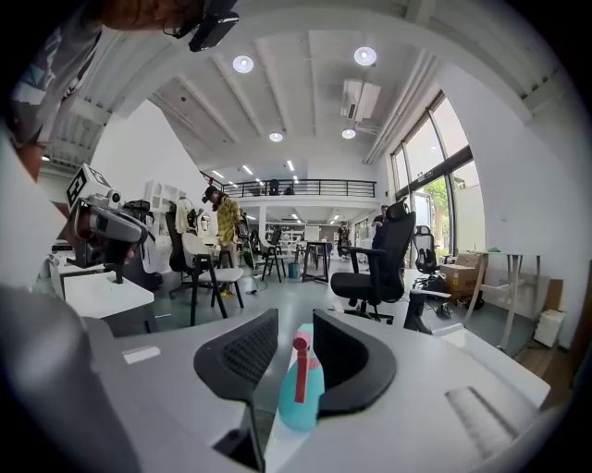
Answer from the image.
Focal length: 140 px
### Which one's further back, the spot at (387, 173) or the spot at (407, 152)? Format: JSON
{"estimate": "spot at (387, 173)"}

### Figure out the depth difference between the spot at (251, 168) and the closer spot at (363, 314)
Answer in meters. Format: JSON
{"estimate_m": 6.81}

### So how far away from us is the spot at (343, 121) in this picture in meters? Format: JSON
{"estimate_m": 4.69}

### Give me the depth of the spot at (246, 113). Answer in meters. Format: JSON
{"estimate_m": 4.58}

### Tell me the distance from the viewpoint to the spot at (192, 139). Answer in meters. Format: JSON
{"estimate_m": 5.35}

